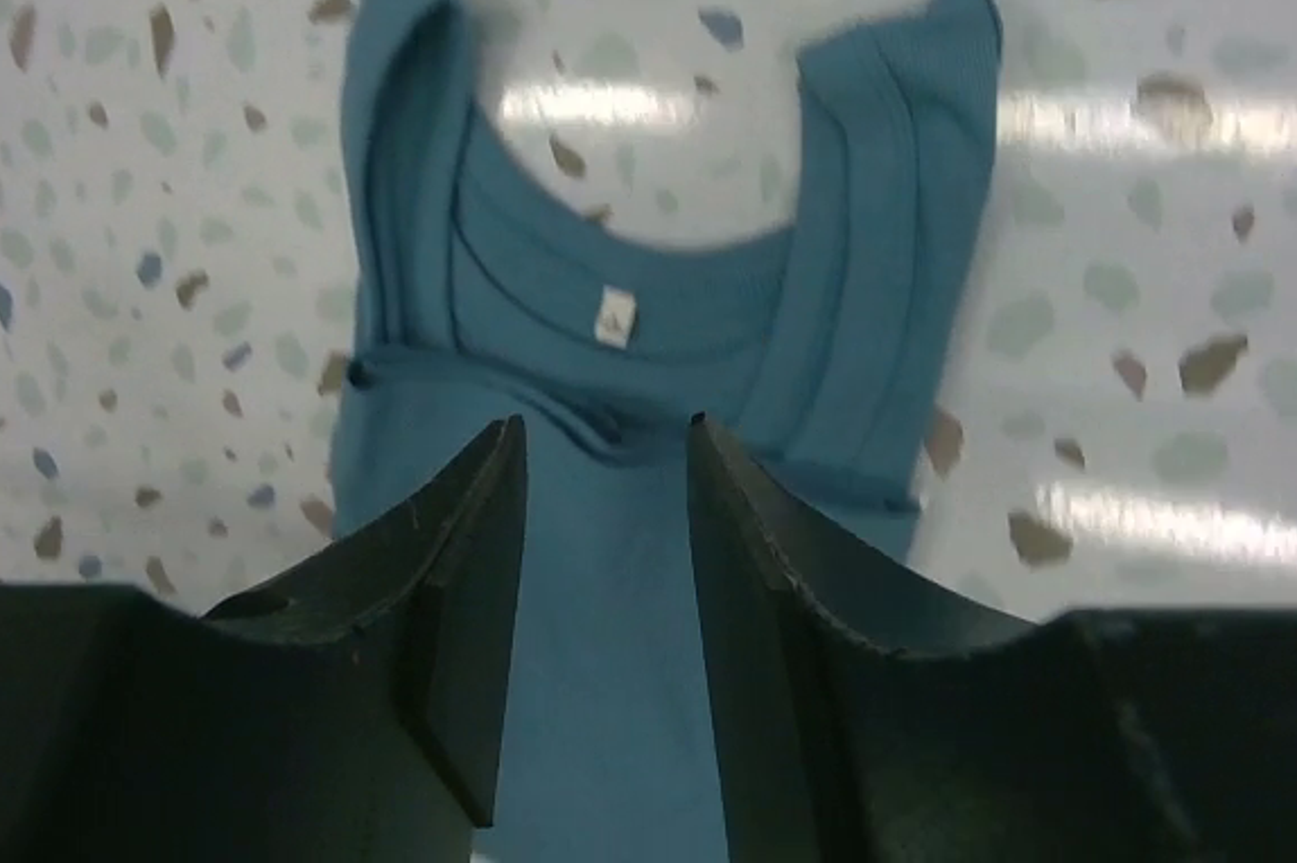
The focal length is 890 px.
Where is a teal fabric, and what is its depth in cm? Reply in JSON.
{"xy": [803, 333], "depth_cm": 27.2}
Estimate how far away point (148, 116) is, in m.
0.35
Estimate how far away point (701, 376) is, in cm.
29.0
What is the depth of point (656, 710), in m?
0.30
